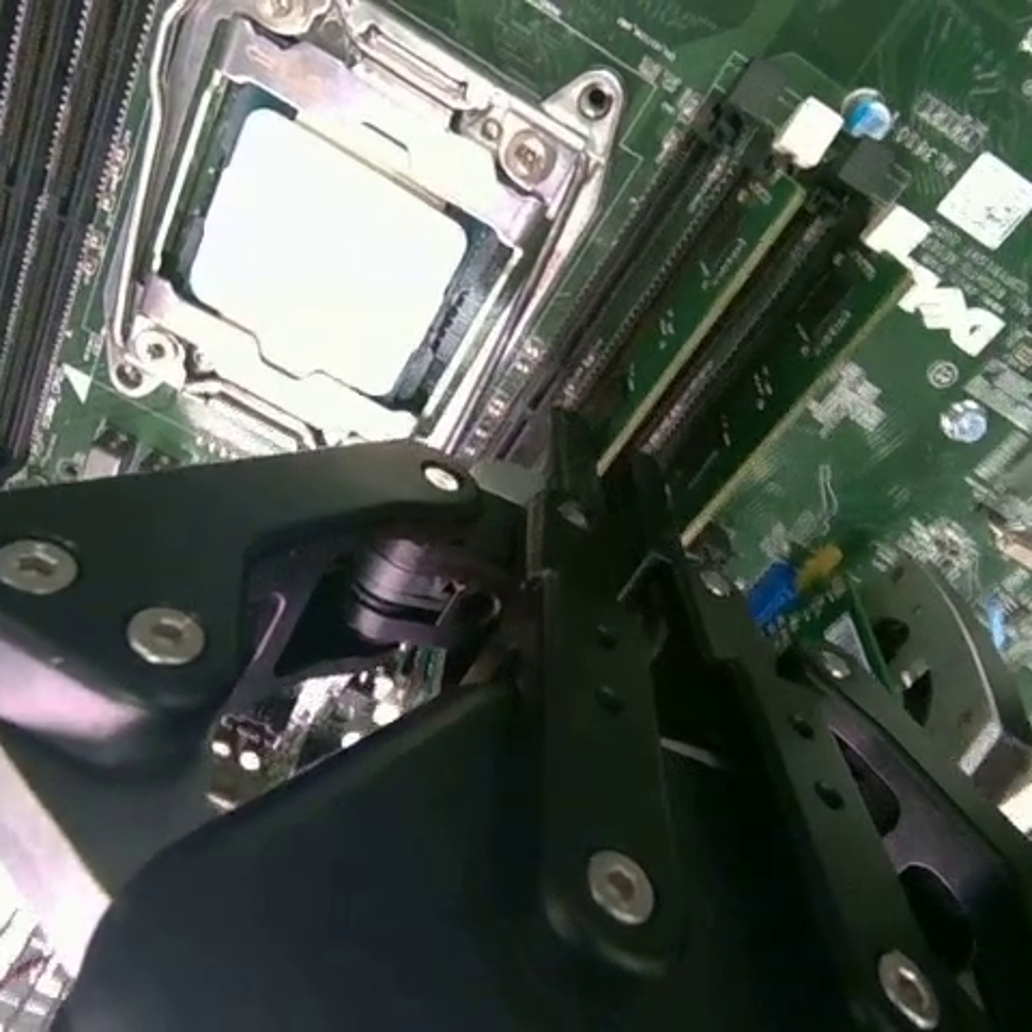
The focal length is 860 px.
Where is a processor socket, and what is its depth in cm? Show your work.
Position in the image: (366, 213)
Endpoints: (142, 172), (556, 281)
Span in pixels = sqrt((556 - 142)^2 + (281 - 172)^2) = 428 px
Real span: about 7.8 cm
Distance = focal length * real span / span in pixels = 860 * 7.8 / 428 = 15.7 cm
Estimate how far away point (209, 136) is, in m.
0.15
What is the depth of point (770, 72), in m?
0.12
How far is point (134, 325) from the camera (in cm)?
16.7
